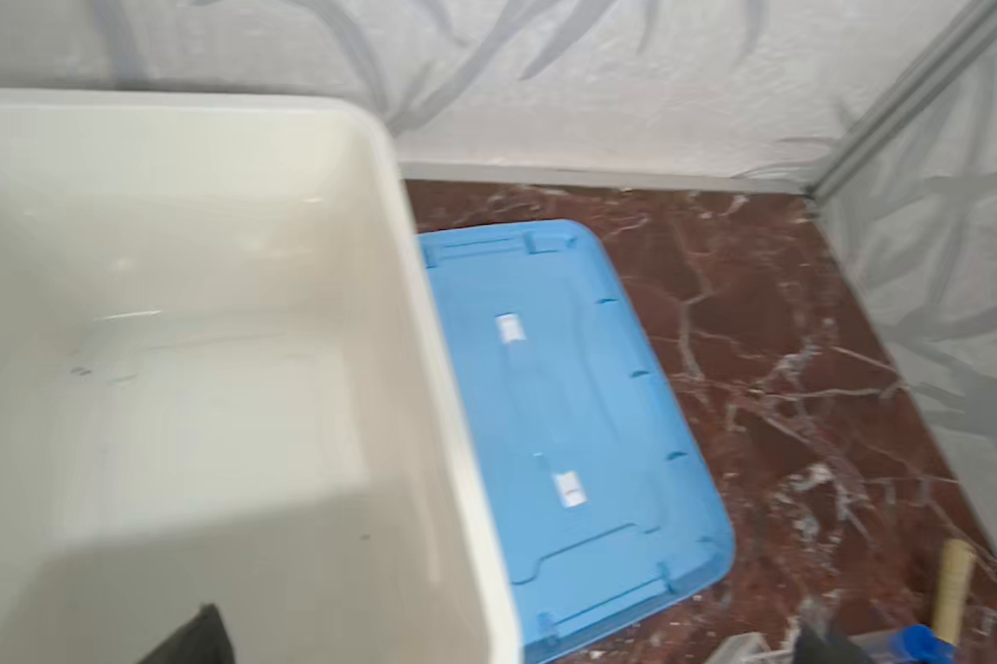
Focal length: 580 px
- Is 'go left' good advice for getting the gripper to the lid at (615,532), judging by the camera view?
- No
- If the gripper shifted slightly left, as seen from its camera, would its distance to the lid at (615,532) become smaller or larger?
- Larger
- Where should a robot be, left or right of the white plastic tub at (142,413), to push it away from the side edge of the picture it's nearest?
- Left
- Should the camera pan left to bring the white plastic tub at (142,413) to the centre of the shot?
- Yes
